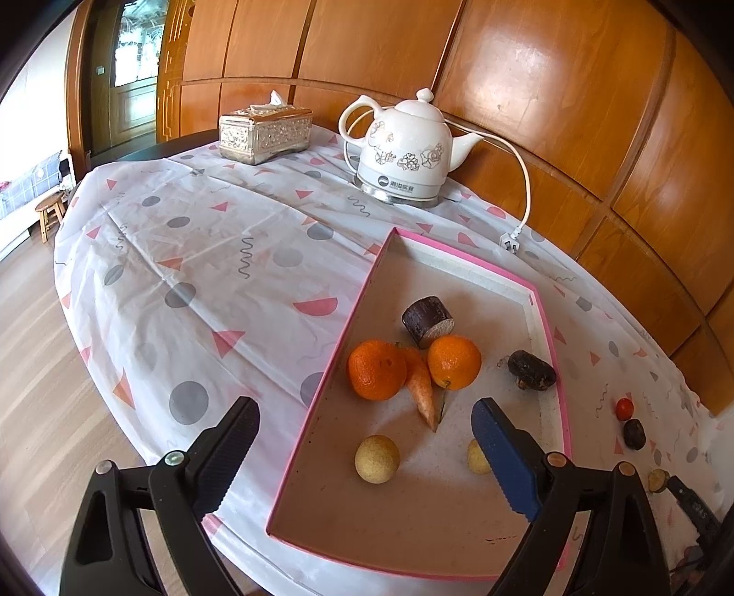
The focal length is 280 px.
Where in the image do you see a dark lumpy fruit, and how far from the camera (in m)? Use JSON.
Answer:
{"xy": [532, 370], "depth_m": 0.198}

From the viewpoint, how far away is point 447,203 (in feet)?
1.531

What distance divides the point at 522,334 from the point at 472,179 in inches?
13.89

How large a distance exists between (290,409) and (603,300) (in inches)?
21.54

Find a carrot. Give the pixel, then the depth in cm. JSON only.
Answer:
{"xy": [421, 384], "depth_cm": 18.4}

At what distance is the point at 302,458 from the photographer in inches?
5.78

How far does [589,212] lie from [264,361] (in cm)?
56.3

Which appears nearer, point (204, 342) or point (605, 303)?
point (204, 342)

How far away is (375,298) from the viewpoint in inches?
9.88

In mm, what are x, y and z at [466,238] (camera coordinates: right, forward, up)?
(139, 353, 110)

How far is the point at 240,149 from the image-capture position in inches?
16.49

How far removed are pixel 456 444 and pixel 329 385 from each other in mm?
97

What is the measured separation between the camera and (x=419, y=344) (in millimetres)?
214

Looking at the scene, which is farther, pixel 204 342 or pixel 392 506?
pixel 204 342

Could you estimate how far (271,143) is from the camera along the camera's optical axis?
0.435 metres

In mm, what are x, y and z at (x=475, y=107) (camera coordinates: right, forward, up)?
(204, 379, 391)

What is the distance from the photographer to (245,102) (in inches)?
24.54

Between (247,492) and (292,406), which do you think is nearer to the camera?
(247,492)

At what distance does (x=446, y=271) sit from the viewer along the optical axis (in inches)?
12.12

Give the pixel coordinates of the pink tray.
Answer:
[464, 251]
